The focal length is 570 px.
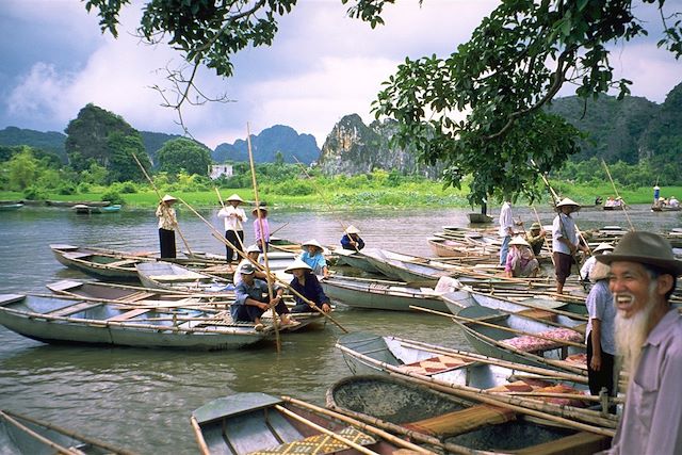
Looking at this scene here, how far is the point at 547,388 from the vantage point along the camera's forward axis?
4.61 m

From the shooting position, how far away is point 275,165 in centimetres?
5969

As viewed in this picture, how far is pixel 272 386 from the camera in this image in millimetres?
6750

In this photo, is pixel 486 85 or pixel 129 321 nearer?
pixel 486 85

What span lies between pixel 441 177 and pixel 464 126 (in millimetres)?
451

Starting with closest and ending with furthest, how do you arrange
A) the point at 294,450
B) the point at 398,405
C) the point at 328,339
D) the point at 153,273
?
the point at 294,450 → the point at 398,405 → the point at 328,339 → the point at 153,273

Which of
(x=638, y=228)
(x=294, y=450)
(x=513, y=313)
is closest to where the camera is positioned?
(x=294, y=450)

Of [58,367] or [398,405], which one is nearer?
[398,405]

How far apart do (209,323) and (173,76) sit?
453 cm

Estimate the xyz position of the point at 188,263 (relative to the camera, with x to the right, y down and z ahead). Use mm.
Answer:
(-3582, 849, 13289)

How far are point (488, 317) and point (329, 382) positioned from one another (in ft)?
6.78

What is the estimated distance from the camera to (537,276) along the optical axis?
11.4 metres

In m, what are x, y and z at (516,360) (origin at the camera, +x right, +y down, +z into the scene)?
(1.77, 1.35, 5.74)

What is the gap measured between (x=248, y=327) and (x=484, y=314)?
3082 millimetres

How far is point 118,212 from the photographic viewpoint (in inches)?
1494

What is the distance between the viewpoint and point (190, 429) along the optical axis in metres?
5.63

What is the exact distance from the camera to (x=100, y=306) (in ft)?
28.1

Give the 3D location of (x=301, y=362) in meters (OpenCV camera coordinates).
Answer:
(-0.53, 1.79, 7.50)

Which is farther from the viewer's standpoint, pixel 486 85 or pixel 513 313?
pixel 513 313

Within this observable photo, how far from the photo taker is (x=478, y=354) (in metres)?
6.04

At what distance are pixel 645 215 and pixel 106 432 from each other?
3354 cm

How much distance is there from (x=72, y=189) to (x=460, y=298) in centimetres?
4775

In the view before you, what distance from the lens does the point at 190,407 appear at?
6172 mm
